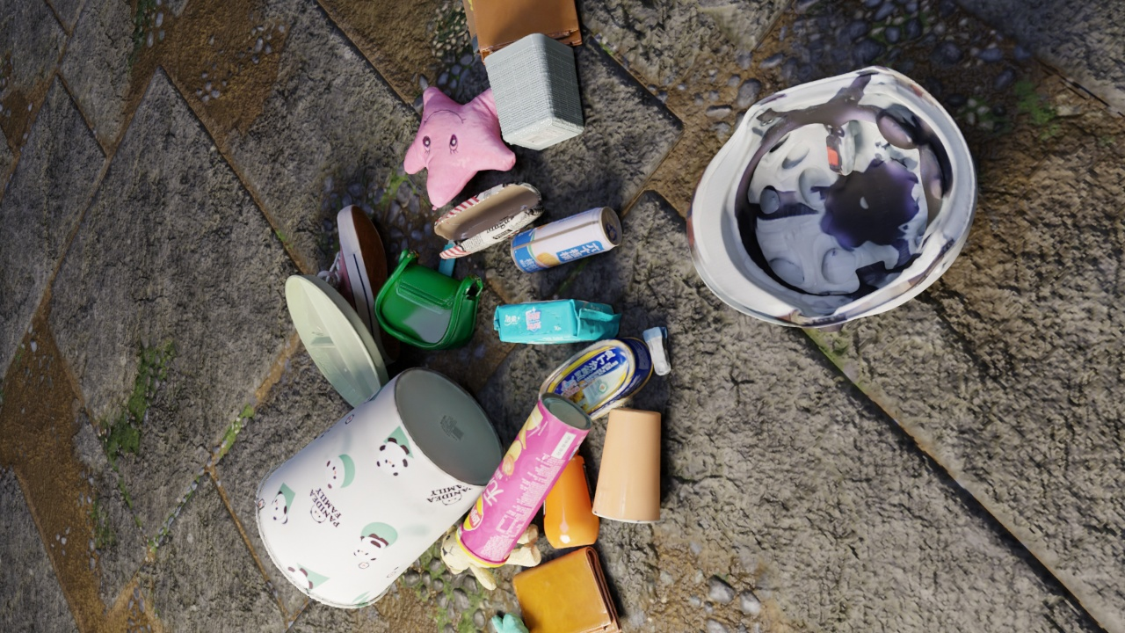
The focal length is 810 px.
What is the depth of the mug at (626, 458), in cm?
93.0
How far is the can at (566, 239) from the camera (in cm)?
99.6
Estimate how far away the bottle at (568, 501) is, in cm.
98.5
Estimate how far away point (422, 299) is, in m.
1.06
